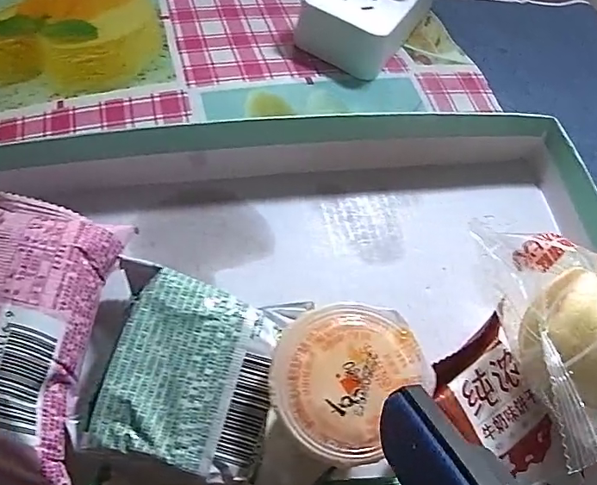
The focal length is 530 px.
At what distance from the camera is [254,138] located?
8.21 inches

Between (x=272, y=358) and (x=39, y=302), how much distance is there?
7.1 cm

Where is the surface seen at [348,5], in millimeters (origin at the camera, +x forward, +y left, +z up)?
(254, -31, 120)

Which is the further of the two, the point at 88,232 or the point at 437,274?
the point at 437,274

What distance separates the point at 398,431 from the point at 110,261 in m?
0.113

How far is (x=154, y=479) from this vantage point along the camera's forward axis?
0.461ft

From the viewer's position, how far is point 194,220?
20.8cm

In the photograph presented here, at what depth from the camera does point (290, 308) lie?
17.7cm

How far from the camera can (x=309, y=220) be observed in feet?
0.714

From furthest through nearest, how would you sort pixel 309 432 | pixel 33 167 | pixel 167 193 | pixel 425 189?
pixel 425 189 → pixel 167 193 → pixel 33 167 → pixel 309 432

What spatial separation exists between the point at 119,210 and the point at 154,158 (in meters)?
0.026

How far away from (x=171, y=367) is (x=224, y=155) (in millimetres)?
94

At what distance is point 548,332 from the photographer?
15.2 cm

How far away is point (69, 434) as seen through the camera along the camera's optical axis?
14.3 centimetres

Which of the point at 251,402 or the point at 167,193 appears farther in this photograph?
the point at 167,193

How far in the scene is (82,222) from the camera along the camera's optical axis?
170mm

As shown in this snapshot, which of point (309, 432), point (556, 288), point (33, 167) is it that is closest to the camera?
point (309, 432)

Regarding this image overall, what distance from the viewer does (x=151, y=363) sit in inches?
5.90

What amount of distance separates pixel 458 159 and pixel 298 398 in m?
0.150

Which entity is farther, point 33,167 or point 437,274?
point 437,274

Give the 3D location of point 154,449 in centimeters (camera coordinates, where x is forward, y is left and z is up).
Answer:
(13.8, 3.8, -5.9)

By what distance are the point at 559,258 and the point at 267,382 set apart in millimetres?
103

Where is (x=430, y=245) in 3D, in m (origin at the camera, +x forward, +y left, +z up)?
(0.222, -0.057, -0.001)
